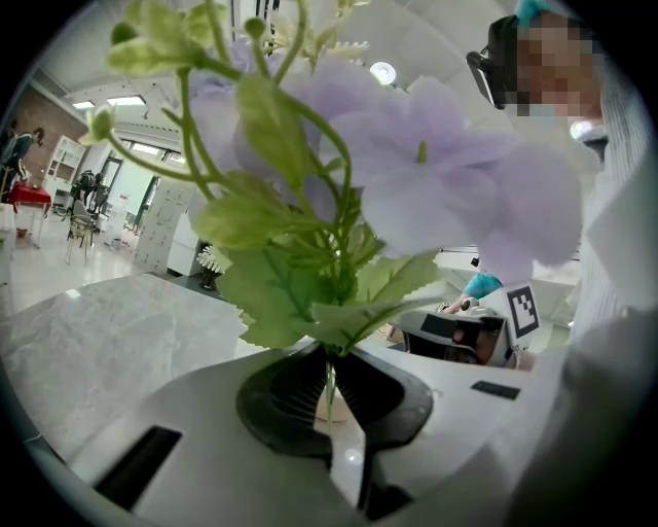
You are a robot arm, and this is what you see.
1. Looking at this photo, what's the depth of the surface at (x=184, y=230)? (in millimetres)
About 1940 mm.
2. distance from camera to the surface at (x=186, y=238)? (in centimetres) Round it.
Depth: 196 cm.
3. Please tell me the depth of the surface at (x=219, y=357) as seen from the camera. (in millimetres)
About 290 mm.
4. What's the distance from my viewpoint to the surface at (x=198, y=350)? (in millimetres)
The surface at (x=198, y=350) sits about 274 mm away.
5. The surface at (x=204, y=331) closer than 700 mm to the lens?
yes
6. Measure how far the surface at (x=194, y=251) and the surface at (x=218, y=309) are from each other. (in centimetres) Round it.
Straight line: 233 cm.
